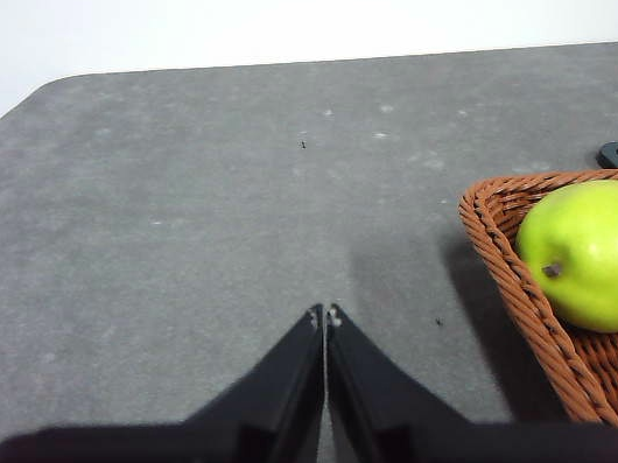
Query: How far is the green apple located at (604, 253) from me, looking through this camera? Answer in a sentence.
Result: The distance between the lens and the green apple located at (604, 253) is 9.0 inches.
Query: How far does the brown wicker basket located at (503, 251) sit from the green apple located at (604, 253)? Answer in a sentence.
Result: The segment joining the green apple located at (604, 253) and the brown wicker basket located at (503, 251) has a length of 1.6 inches.
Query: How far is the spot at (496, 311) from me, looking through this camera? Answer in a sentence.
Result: Along the camera's viewing axis, the spot at (496, 311) is 11.9 inches out.
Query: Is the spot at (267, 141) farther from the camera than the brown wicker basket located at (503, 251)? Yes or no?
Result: yes
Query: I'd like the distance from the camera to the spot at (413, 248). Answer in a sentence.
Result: Seen from the camera, the spot at (413, 248) lies at a depth of 14.1 inches.
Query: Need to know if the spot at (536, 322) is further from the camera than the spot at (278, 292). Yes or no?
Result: no
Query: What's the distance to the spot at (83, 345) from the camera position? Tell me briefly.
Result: The spot at (83, 345) sits 11.9 inches from the camera.
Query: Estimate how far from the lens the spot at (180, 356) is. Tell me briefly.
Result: The spot at (180, 356) is at a depth of 11.4 inches.
